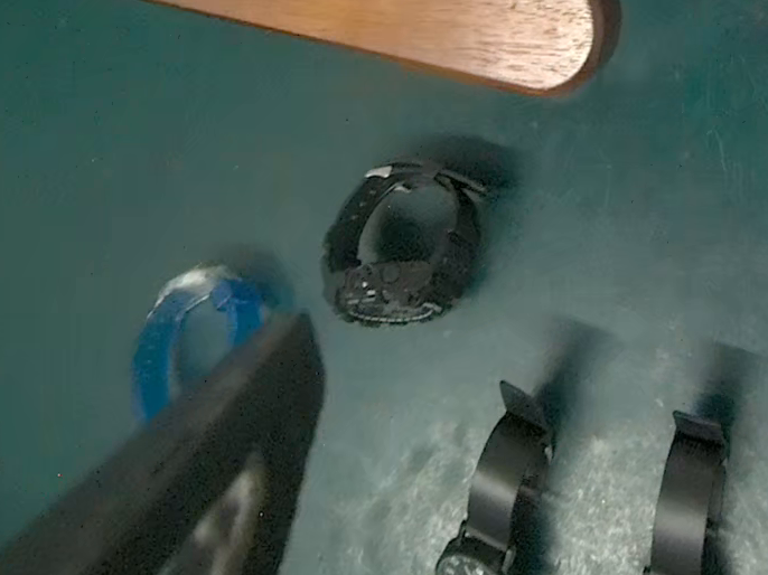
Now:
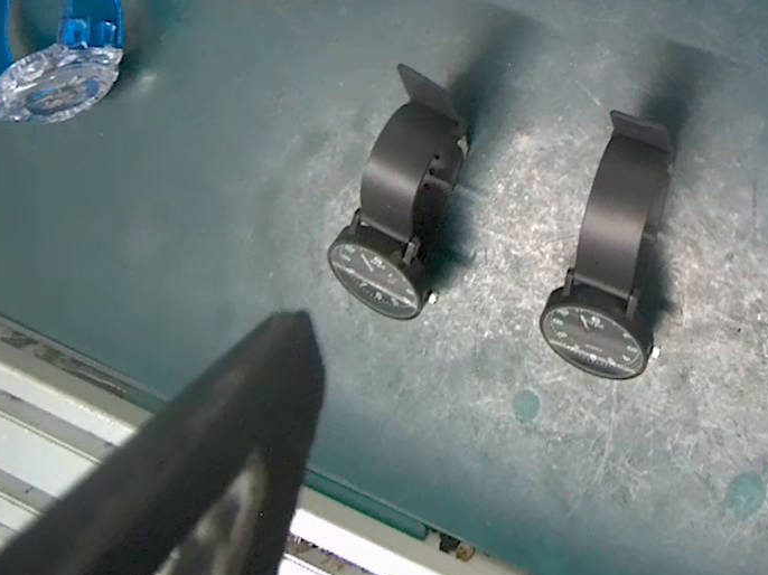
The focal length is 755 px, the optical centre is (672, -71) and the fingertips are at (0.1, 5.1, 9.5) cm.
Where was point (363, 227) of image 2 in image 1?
[467, 538]
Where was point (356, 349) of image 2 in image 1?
out of view
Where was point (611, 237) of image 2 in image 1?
[680, 535]
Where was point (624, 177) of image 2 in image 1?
[687, 474]
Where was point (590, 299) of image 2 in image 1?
out of view
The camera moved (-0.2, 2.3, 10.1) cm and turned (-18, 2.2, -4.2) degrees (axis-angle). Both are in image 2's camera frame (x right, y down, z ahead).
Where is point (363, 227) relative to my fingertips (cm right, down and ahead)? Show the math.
In image 1: (467, 538)
Lens distortion: small
Corrected for the turn = (467, 538) rotated by (18, -2.2, 4.2) degrees = (443, 207)
Parallax in x = 443 - 363 = 80 px
Pixels from centre = 443 - 672 = -229 px
Depth = (focal length * move right - pixels from centre * move ahead) / parallax = (755 * (-0.2) - (-229) * 10.1) / 80 = (-151 - (-2312.9)) / 80 = 2161.9 / 80 = 27.0 cm
Right of the camera ≈ -11.1 cm
Down from the camera ≈ 10.0 cm
From the fingertips = (right, down, depth) - fingertips = (-11.1, 10.0, 27.0) - (0.1, 5.1, 9.5) = (-11.2, 4.9, 17.5) cm
Would the fingertips close on that exact spot? no
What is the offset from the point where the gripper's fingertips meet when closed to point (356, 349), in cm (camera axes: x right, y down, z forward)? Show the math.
In image 1: out of view, so can't triangulate
Depth ≈ 30.5 cm
Right of the camera ≈ -12.9 cm
Down from the camera ≈ 15.9 cm
From the fingertips = (right, down, depth) - fingertips = (-12.9, 15.9, 30.5) - (0.1, 5.1, 9.5) = (-13.0, 10.8, 21.0) cm
Would the fingertips close on that exact spot? no
